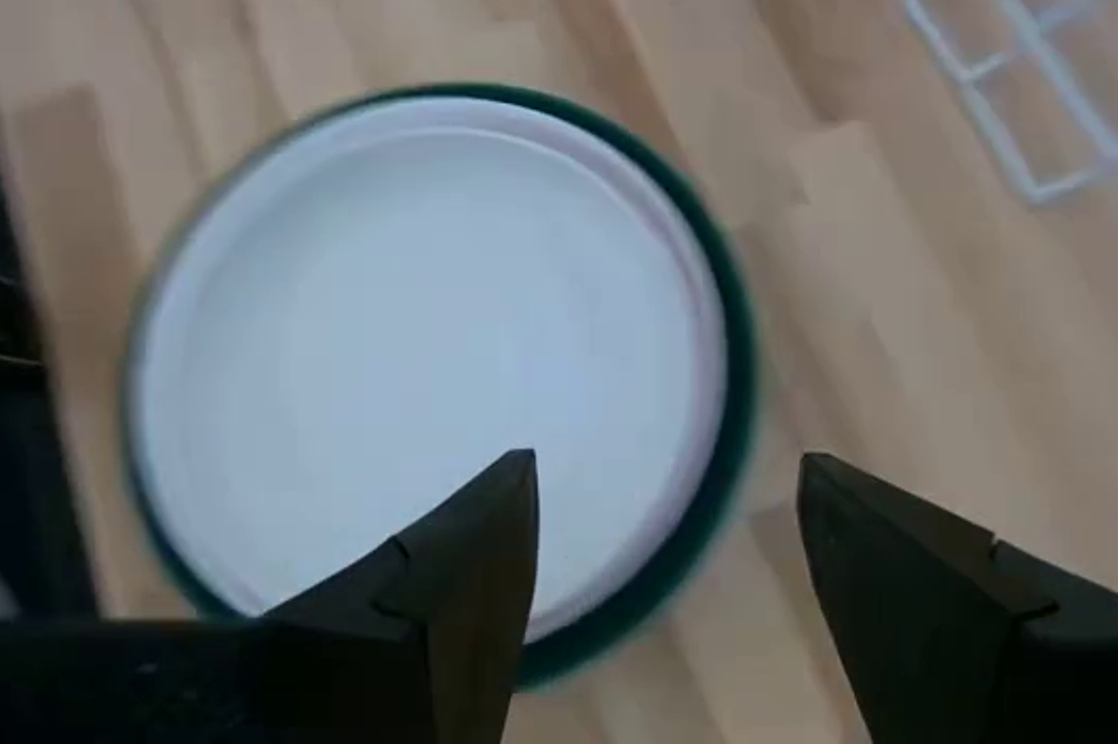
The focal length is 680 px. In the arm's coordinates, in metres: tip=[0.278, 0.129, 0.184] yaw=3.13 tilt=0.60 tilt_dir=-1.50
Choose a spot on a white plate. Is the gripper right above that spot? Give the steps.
White plate: pixel (435, 298)
Where the gripper would land: (661, 508)
Gap right in the picture ~ -0.092 m
Gap up in the picture ~ 0.086 m
Picture right, in the arm's axes = (cos(yaw), sin(yaw)) = (cos(3.13), sin(3.13)) = (-1.000, 0.012)
Picture up, in the arm's axes = (-sin(yaw), cos(yaw)) = (-0.012, -1.000)
Move = gap right * picture right + gap up * picture up = -0.092 * (-1.000, 0.012) + 0.086 * (-0.012, -1.000) = (0.091, -0.087) m
Target = tip + move = (0.278, 0.129) + (0.091, -0.087) = (0.369, 0.042) m
Distance to move = sqrt(0.091**2 + (-0.087)**2) = 0.126 m
Lined up (within 0.02 m)? 0.126 >= 0.02, so no
